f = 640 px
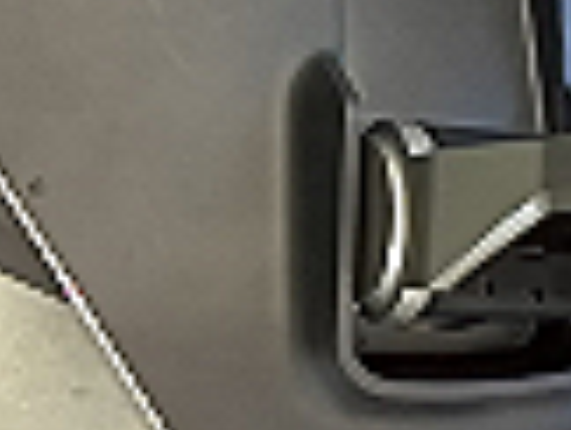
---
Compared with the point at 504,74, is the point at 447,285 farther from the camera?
nope
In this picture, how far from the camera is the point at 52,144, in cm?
39.7 centimetres
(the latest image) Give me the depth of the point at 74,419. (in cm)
69.8 centimetres
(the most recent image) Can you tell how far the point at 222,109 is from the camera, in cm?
41.8 centimetres
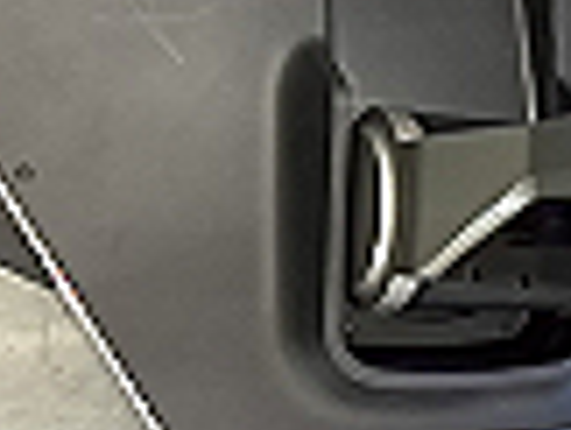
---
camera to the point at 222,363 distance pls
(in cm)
39.4 centimetres
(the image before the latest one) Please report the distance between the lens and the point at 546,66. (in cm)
50.7 centimetres
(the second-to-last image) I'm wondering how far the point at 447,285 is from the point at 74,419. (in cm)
51.1 centimetres
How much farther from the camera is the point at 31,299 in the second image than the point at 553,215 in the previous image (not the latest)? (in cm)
40.6 centimetres
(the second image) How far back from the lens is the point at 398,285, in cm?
34.9 centimetres
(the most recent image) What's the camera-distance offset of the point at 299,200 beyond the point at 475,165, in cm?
12.3 centimetres
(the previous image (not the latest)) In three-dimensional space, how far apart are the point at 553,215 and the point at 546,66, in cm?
26.3 centimetres
